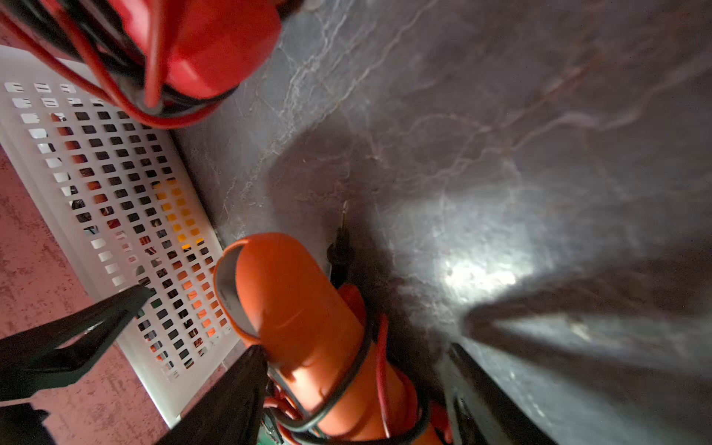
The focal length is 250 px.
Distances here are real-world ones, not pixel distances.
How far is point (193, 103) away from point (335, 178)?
0.061 m

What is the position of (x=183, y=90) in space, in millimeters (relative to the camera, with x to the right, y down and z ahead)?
(-53, -37, 78)

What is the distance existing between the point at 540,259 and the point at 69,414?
0.979 meters

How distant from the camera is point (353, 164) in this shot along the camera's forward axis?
107 millimetres

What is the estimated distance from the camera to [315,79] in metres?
0.104

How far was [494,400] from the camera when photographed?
2.61 inches

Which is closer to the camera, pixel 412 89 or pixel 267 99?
pixel 412 89

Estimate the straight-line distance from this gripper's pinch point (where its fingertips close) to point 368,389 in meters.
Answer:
0.012

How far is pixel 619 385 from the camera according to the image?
6.9 centimetres

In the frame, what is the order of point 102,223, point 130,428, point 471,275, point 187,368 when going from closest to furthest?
point 471,275 → point 102,223 → point 187,368 → point 130,428

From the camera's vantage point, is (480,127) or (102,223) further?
(102,223)

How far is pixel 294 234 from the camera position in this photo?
16.6cm

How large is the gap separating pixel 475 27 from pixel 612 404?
4.15 inches

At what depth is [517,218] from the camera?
2.81 inches

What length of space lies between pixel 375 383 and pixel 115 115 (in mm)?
287

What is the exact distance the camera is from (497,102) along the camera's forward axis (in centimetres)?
6.5

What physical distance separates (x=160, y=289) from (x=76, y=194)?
90 mm

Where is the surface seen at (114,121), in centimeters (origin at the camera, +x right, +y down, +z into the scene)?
(-20.8, -7.9, 21.8)

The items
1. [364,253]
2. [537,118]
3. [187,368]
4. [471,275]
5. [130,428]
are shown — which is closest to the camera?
[537,118]

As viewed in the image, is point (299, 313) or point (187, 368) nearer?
point (299, 313)

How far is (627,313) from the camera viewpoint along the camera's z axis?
0.063 metres

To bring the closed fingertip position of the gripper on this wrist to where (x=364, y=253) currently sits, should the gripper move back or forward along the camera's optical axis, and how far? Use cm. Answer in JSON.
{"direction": "forward", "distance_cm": 2.8}

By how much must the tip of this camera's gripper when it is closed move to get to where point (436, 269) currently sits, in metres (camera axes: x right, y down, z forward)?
(0.032, -0.032, 0.002)

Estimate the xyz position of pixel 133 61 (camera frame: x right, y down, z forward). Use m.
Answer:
(-0.064, -0.043, 0.073)

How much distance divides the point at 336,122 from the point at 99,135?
230mm

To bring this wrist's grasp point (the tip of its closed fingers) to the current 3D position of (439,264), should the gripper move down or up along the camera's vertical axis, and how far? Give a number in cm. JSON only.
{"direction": "up", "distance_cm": 3.4}

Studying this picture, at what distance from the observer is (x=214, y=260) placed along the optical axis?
0.263 m
